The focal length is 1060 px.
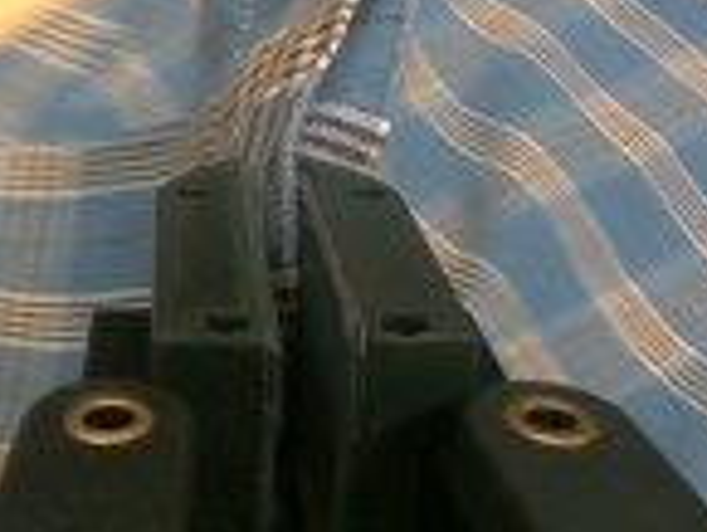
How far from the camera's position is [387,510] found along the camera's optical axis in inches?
3.31

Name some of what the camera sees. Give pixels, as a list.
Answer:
- shirt [333,75]

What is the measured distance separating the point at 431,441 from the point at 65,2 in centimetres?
22.5

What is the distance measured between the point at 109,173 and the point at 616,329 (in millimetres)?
115

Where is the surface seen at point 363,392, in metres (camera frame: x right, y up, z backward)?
(0.000, -0.009, -0.081)

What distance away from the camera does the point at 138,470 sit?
67 millimetres

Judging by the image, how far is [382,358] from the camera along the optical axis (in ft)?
0.263

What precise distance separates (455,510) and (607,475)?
12 millimetres

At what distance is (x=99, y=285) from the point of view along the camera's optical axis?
8.65 inches

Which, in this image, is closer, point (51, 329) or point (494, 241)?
point (51, 329)

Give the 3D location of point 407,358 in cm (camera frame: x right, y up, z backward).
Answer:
(0.4, -0.7, -8.1)

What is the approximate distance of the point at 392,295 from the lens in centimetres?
8.6

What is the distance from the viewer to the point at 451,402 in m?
0.082

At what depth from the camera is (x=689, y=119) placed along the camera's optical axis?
276mm

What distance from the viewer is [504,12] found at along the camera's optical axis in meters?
0.289

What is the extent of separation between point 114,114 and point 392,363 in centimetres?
18.5
